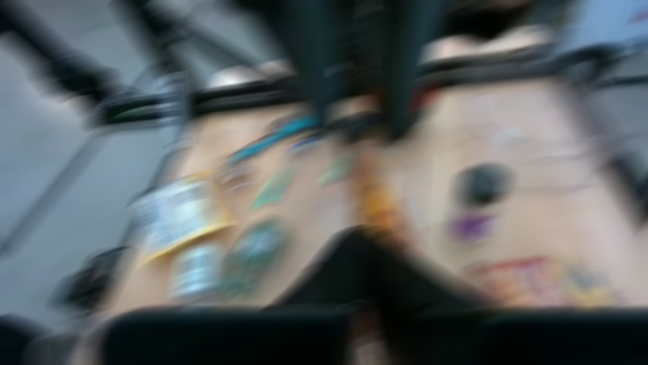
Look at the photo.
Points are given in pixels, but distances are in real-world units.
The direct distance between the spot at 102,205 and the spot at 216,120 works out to one thousand five hundred eighty-seven millimetres.
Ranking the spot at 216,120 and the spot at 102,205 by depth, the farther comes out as the spot at 102,205.
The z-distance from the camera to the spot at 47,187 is two thousand one hundred five millimetres.
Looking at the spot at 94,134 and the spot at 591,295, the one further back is the spot at 94,134.
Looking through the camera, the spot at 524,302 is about three hundred seventeen millimetres away.
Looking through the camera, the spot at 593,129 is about four hundred eighty-four millimetres away.
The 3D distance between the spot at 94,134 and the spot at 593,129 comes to two thousand eight hundred forty-three millimetres.
